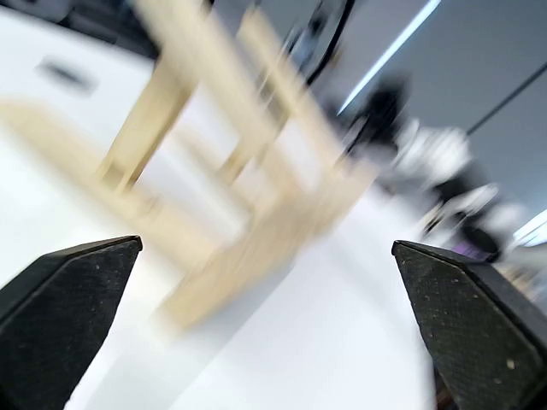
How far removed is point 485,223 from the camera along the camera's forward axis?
35.3cm

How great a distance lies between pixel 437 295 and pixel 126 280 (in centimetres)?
9.9

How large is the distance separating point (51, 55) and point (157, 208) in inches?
11.28

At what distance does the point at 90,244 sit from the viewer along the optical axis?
77mm

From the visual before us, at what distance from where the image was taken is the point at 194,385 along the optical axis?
16.7 centimetres

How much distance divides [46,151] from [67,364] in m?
0.24

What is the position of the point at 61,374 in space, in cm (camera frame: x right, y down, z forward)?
(-5.1, 3.6, 6.2)

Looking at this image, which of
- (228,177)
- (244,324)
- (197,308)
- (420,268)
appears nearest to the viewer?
(420,268)

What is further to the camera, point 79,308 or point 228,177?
point 228,177

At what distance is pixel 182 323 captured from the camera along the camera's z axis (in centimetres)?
18.2

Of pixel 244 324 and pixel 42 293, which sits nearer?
pixel 42 293

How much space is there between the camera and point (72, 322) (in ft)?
0.21

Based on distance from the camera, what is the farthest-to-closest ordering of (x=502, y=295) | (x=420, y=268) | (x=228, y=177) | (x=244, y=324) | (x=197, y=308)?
(x=228, y=177)
(x=244, y=324)
(x=197, y=308)
(x=420, y=268)
(x=502, y=295)

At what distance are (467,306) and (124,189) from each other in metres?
0.24

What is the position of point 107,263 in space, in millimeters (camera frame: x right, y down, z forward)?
(-51, 12, 79)

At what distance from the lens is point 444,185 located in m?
0.37

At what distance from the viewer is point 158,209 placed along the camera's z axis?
24.4cm

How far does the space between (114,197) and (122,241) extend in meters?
0.16

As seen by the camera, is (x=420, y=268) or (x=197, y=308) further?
(x=197, y=308)

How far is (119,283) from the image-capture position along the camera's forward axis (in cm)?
8.6

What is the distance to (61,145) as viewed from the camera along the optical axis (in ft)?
0.79

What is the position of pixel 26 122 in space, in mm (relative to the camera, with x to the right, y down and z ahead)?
(-223, -92, 233)

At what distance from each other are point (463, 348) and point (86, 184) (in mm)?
274
